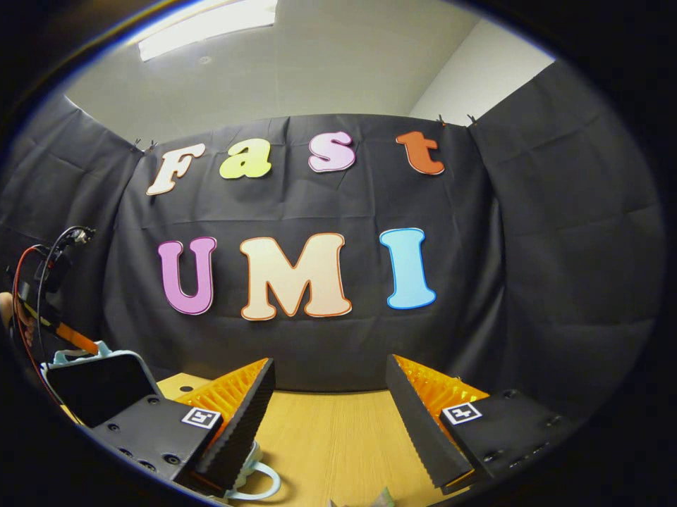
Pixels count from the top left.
[request] So which is further, the spot at 172,124 or the spot at 336,251?
[reply] the spot at 172,124
[request] Tell me how far into the scene the spot at 224,224 sits, measured from the camera. Roughly is fine.
[reply] approximately 75 centimetres
[request] depth of the spot at 214,335
Roughly is fine.
[reply] approximately 66 centimetres
[request] Camera-to-spot at 429,290 range? Roughly is fine.
[reply] approximately 75 centimetres
